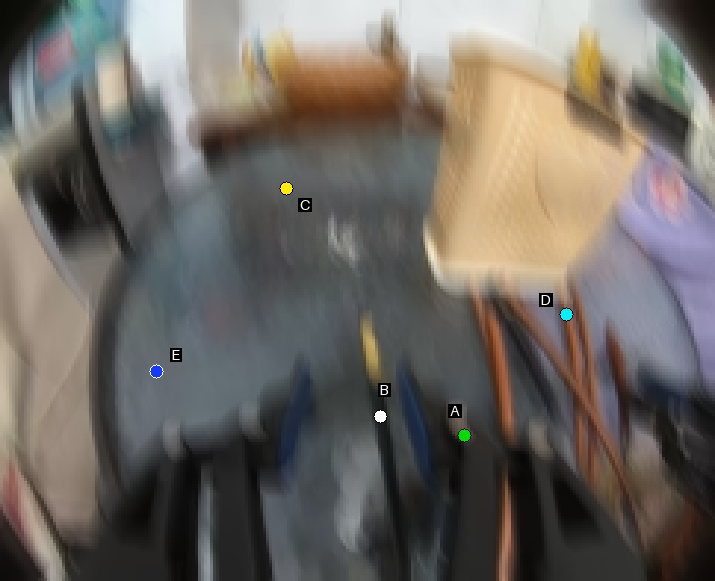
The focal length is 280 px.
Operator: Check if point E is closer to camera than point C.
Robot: yes
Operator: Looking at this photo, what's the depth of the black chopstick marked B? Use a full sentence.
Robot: The black chopstick marked B sits 5.1 inches from the camera.
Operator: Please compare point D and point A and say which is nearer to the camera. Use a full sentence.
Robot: Of point D and point A, the lower depth value goes to point A.
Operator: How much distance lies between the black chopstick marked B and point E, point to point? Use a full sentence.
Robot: A straight line from the black chopstick marked B to point E would be 5.5 inches long.
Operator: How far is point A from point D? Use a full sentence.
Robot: The Euclidean distance from point A to point D measures 6.7 inches.
